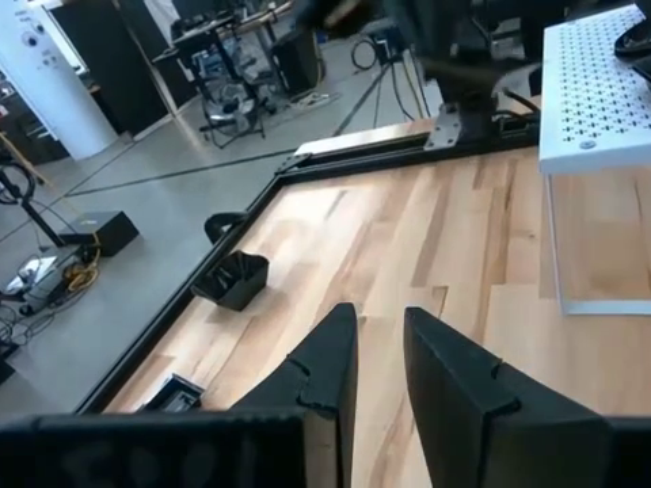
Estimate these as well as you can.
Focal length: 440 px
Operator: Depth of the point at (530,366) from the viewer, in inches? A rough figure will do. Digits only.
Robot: 14
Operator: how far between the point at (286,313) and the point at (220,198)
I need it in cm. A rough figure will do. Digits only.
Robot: 291
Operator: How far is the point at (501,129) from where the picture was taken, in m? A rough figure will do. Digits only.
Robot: 0.64
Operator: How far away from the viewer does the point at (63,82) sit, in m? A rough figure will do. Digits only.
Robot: 4.97
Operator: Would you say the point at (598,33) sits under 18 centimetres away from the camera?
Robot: No
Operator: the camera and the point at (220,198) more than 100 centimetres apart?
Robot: Yes
